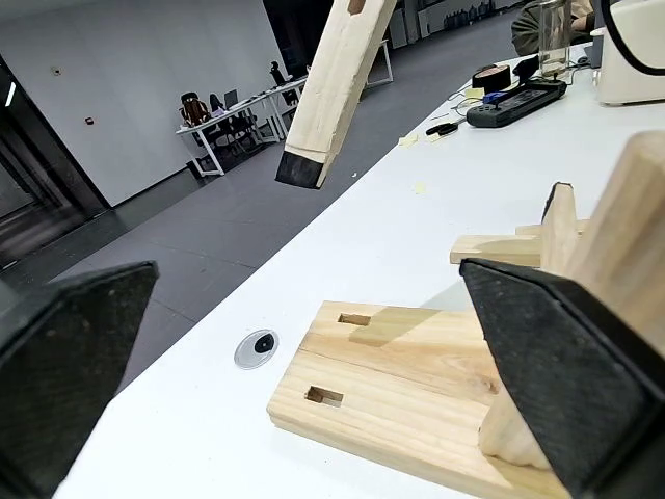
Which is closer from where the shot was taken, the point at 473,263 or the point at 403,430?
the point at 473,263

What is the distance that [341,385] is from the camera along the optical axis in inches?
11.09

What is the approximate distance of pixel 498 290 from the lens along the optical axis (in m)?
0.078

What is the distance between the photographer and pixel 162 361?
46.4 cm

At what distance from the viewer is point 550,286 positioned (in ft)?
0.205

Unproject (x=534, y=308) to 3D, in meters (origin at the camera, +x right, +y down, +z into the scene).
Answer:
(0.042, 0.010, 0.065)

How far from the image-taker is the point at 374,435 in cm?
24.2

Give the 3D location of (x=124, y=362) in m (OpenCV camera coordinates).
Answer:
(-0.052, 0.026, 0.081)

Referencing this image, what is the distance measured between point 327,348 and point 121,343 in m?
0.254

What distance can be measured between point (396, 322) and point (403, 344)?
27mm

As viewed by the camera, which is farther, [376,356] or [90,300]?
[376,356]

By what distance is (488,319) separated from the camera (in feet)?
0.271

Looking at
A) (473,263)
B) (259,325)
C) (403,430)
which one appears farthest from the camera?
(259,325)

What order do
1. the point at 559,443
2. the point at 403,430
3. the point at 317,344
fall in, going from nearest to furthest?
the point at 559,443
the point at 403,430
the point at 317,344

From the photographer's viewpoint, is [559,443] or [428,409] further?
[428,409]

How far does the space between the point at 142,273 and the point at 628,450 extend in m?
0.108

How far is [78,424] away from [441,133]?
960mm

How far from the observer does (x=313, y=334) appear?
345 millimetres

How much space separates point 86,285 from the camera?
0.223ft

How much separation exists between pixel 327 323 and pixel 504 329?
285mm

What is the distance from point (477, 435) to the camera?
0.218 m

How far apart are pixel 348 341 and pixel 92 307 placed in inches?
10.50

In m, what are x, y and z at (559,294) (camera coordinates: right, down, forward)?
(0.044, 0.007, 0.060)
